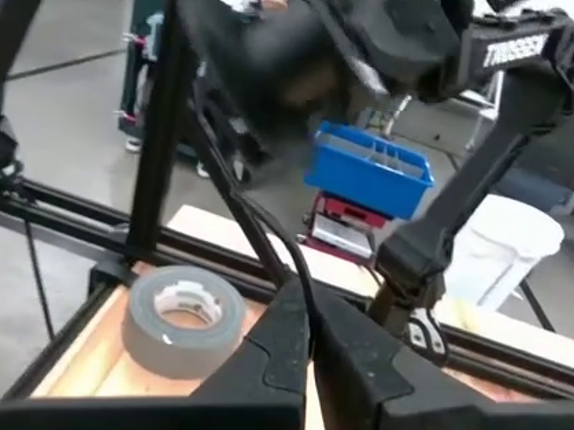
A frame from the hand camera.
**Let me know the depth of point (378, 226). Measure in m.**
2.16 metres

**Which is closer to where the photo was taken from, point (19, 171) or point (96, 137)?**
Point (19, 171)

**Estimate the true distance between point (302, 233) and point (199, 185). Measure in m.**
0.63 metres

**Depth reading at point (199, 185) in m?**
2.45 metres

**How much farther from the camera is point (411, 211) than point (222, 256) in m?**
1.40 metres

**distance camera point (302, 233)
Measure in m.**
2.35 metres

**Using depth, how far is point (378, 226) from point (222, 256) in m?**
1.61 metres

